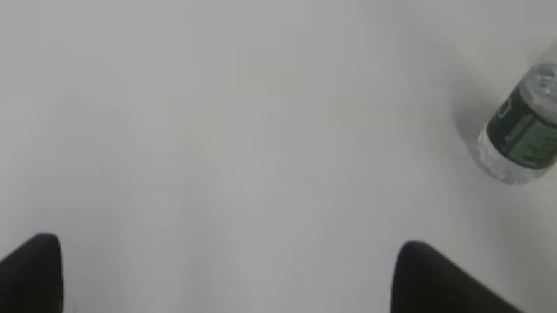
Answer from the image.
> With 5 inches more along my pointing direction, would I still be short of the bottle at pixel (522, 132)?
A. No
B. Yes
B
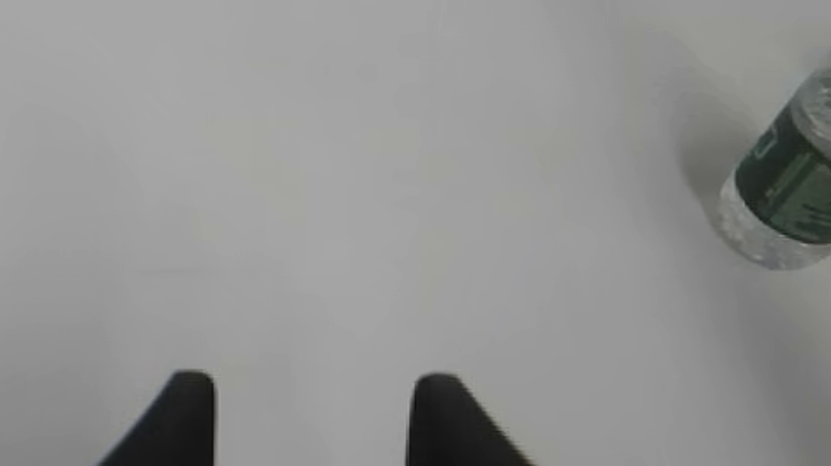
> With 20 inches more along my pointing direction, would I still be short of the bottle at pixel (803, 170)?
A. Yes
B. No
B
